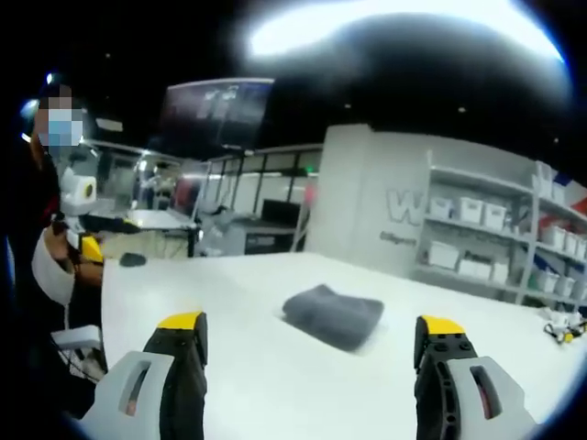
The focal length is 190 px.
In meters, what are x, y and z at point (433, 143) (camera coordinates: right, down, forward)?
(1.887, -1.251, 2.217)

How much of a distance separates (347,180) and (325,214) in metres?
0.603

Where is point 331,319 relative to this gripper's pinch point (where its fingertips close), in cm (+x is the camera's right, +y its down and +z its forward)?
(4.1, 12.5, 22.6)

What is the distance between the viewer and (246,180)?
490.4cm

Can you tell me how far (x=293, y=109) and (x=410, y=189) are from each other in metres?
2.324

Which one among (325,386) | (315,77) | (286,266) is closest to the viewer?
(325,386)

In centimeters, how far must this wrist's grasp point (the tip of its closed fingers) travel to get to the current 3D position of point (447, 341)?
8.6

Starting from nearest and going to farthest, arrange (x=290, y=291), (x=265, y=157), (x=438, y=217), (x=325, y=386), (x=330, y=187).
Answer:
1. (x=325, y=386)
2. (x=290, y=291)
3. (x=438, y=217)
4. (x=330, y=187)
5. (x=265, y=157)

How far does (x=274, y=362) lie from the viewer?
0.258 meters

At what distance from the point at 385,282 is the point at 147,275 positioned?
37.30 inches

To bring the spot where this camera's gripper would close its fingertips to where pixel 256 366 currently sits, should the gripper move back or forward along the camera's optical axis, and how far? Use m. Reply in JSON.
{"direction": "forward", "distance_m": 0.112}

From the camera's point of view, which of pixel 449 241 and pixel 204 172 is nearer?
pixel 204 172

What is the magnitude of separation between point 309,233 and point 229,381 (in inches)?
111.77

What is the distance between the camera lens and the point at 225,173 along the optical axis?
17.702 ft

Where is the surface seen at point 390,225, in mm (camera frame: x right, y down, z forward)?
(1186, -32, 2542)

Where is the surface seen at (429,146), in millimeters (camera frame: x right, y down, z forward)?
(1826, -1205, 2250)

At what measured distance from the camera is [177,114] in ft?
2.019

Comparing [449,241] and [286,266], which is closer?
[286,266]

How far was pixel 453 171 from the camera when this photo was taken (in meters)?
1.591

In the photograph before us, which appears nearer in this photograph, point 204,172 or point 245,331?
point 245,331

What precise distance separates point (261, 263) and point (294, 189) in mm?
3396

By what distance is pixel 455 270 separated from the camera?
1.729m

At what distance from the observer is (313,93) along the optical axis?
2.412 metres

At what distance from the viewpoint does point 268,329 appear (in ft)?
1.159

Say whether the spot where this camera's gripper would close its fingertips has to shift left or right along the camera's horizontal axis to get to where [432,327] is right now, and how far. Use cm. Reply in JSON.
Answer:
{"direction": "right", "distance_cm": 5.9}

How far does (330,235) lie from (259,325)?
2530mm

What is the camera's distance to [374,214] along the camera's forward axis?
2674 mm
